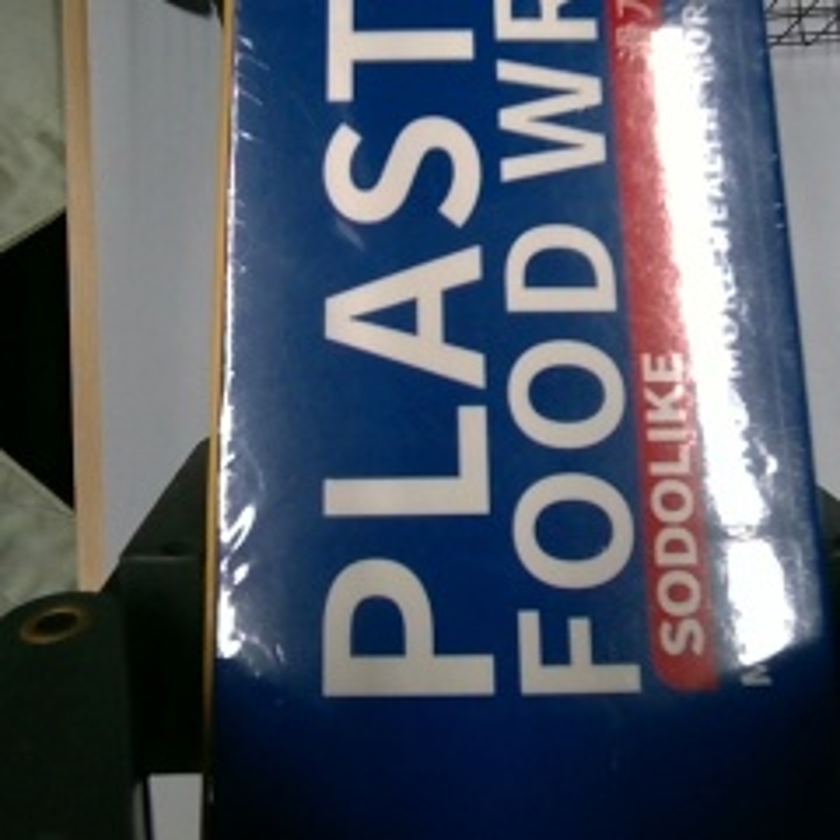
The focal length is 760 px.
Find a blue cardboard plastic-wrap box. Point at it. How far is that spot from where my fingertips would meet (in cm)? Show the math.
Where the fingertips would meet: pixel (464, 464), depth: about 11.2 cm
Blue cardboard plastic-wrap box: pixel (526, 663), depth: about 6.6 cm
Ahead = object depth - fingertip depth = 6.6 - 11.2 = -4.6 cm
Right of the fingertips: about 0.2 cm
Down from the fingertips: about 1.5 cm
Straight-line distance = sqrt(ahead^2 + right^2 + down^2) = sqrt((-4.6)^2 + 0.2^2 + 1.5^2) = 4.8 cm
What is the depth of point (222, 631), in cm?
6.8
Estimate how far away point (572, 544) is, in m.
0.068
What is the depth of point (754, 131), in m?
0.076
